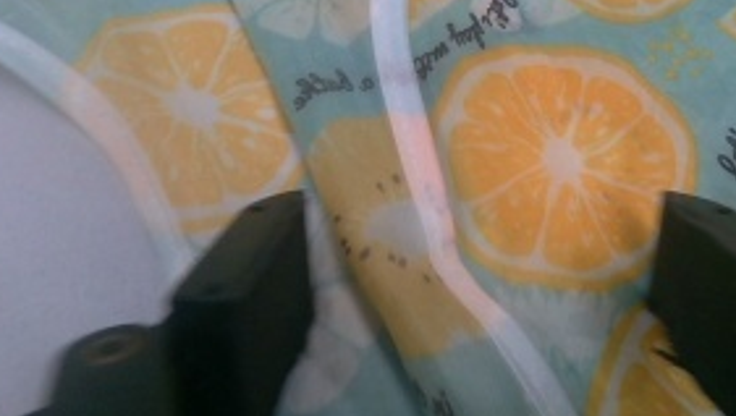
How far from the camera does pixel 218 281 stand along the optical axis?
70mm

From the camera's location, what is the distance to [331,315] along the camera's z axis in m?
0.101

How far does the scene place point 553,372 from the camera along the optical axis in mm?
97

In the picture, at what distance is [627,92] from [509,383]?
2.42 inches

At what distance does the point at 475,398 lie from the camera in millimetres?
96

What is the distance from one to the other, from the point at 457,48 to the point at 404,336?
58 mm

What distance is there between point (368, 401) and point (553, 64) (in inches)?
2.93

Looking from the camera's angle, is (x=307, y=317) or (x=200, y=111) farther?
(x=200, y=111)

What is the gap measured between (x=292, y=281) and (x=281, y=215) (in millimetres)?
10

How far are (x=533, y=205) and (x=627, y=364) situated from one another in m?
0.033

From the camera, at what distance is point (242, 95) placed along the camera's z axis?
0.121 meters

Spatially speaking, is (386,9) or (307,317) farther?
(386,9)

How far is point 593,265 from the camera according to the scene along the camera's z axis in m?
0.101

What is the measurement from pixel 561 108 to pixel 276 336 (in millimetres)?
70

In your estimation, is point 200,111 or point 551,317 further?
point 200,111

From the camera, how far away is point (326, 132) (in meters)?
0.114

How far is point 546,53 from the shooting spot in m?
0.113

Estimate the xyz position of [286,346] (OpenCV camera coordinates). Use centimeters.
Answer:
(-1.1, 1.9, 8.1)

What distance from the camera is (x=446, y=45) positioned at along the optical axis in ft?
0.379

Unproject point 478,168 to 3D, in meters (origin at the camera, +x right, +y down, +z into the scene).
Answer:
(0.021, -0.008, 0.108)

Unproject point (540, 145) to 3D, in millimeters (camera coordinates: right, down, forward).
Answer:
(34, -12, 108)
